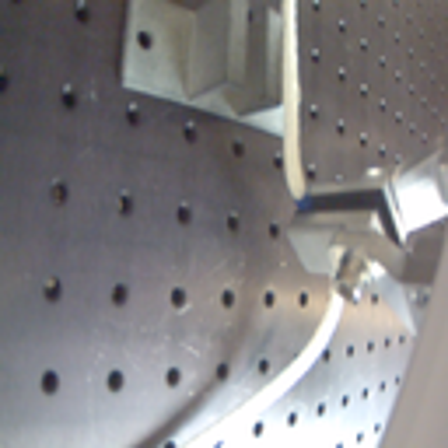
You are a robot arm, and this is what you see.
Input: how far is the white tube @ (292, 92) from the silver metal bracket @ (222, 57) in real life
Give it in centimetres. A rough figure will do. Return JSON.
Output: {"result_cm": 3}
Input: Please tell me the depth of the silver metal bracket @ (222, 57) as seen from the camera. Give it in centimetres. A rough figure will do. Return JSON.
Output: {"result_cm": 12}
